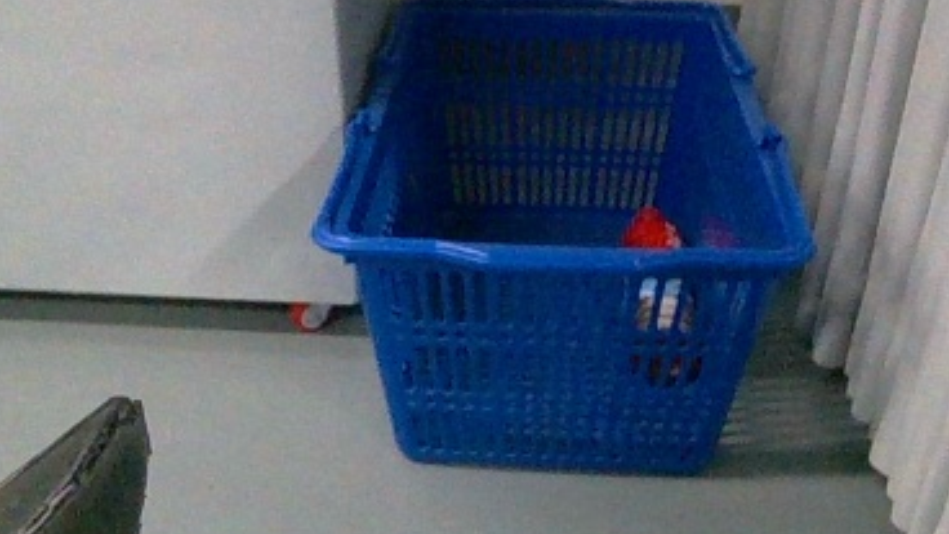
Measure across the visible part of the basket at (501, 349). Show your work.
Physical size ≈ 32.6 cm
Opposite edges: (318, 221), (810, 244)
Apparent size = √((810 − 318)² + (244 − 221)²) = 493 px
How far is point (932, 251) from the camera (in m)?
0.716
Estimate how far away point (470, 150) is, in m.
1.095
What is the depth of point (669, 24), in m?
1.017
